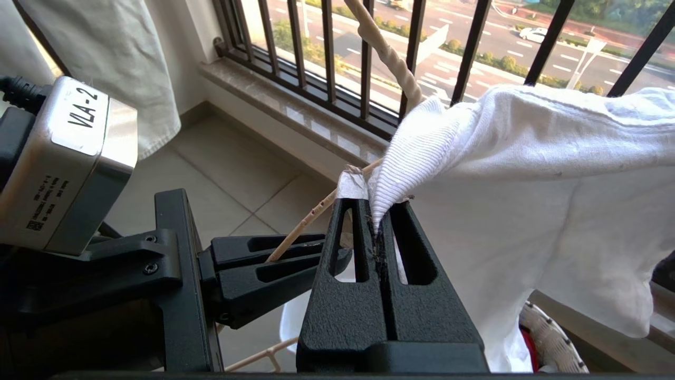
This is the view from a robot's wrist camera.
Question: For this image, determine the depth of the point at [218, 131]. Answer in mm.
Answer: The camera is separated from the point at [218, 131] by 1521 millimeters.

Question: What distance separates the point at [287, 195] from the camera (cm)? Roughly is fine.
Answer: Looking through the camera, the point at [287, 195] is about 129 centimeters away.

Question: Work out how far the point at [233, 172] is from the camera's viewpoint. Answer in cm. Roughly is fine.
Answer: The camera sees the point at [233, 172] at a depth of 136 centimeters.

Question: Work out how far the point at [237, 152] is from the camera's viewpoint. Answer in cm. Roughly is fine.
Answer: The point at [237, 152] is at a depth of 144 centimeters.

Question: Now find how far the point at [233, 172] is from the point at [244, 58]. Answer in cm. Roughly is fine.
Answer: The distance from the point at [244, 58] to the point at [233, 172] is 44 centimeters.

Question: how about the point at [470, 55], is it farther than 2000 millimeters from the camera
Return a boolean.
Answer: false

